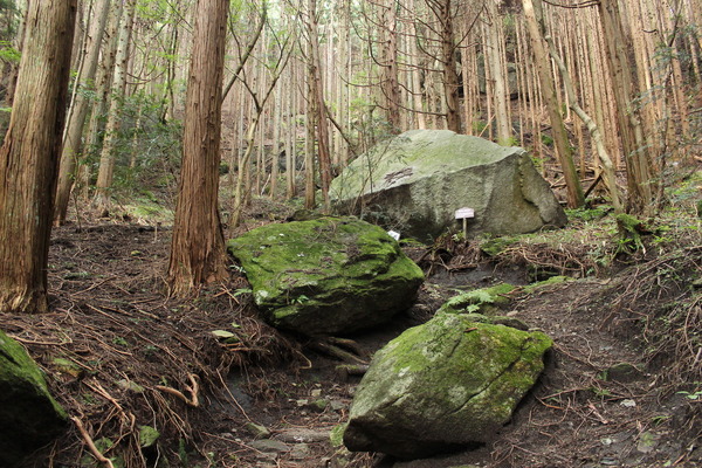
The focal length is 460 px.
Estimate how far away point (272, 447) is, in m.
3.411
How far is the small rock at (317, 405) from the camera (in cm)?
409.8
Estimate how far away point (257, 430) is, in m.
3.590
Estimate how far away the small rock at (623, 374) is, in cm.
304.3
